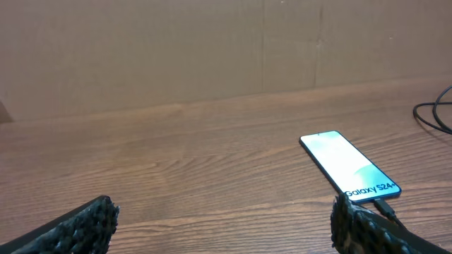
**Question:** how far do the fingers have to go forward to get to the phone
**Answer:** About 7.3 inches

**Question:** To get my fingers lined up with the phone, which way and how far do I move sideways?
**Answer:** 7.2 inches to the right

